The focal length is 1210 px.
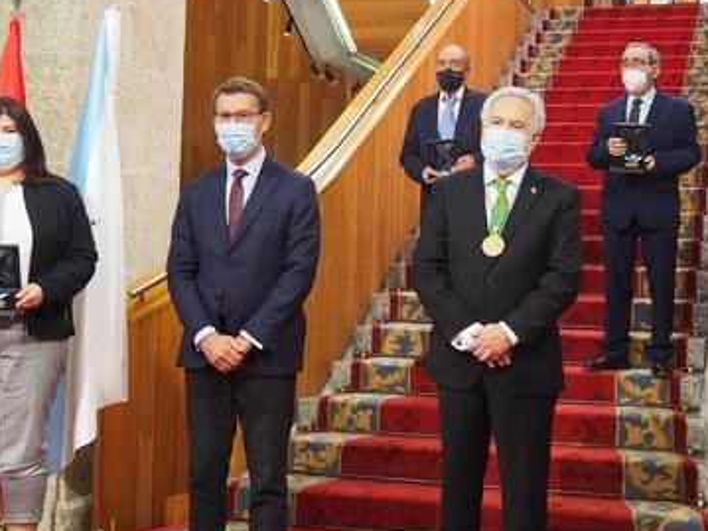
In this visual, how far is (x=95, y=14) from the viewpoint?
4.45 meters

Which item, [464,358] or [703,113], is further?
[703,113]

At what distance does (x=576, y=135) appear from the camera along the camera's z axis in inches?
282

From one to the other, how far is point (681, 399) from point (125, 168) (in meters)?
2.31

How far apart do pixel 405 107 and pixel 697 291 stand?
188 cm

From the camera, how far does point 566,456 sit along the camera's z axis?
14.4 feet

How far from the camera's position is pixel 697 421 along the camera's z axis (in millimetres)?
4482

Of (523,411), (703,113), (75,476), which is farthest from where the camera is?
(703,113)

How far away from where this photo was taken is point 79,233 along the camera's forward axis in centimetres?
364

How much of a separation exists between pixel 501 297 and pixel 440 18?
178 inches

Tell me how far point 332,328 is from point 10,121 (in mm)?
2034

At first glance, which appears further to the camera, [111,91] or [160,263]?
[160,263]

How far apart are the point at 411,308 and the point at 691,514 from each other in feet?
6.40

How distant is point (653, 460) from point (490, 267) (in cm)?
158

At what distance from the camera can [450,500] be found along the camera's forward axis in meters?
3.12

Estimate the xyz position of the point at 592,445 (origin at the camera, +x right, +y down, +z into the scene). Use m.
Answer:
(0.91, 0.69, 4.57)

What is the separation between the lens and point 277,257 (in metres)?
3.36

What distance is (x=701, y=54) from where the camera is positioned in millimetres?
8529

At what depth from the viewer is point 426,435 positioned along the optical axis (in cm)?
481

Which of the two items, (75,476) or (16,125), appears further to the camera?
(75,476)

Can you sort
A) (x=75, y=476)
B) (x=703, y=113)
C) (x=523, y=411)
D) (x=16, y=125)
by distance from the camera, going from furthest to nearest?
(x=703, y=113) → (x=75, y=476) → (x=16, y=125) → (x=523, y=411)

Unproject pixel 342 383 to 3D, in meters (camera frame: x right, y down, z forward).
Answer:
(-0.05, 0.51, 5.25)

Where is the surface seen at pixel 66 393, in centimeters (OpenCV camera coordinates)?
(-88, 39, 382)
